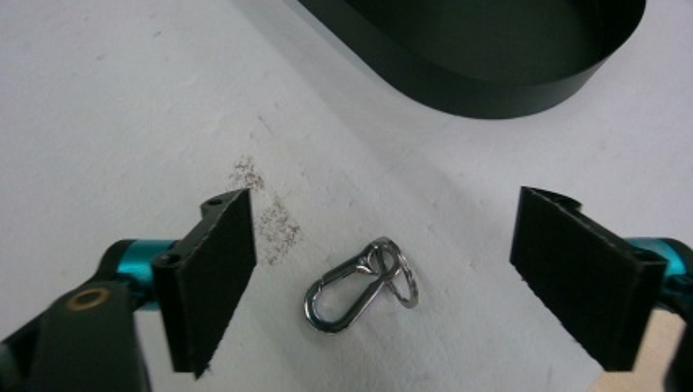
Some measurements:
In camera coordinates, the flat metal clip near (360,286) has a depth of 152 mm.
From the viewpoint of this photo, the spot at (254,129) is 180 mm away.
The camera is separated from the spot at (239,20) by 205 mm.
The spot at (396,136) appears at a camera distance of 180 mm.
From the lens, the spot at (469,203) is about 168 mm away.
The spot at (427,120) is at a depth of 184 mm.
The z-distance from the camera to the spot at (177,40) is 200 mm.
